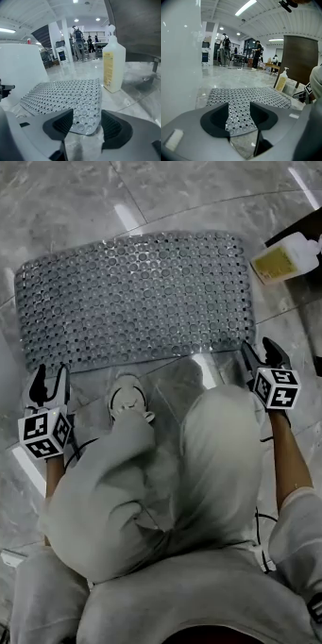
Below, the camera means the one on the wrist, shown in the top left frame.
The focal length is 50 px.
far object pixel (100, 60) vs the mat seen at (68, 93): Pixel (100, 60)
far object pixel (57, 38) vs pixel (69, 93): Pixel (57, 38)
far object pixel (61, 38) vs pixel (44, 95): Pixel (61, 38)
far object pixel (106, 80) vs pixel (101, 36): Pixel (101, 36)
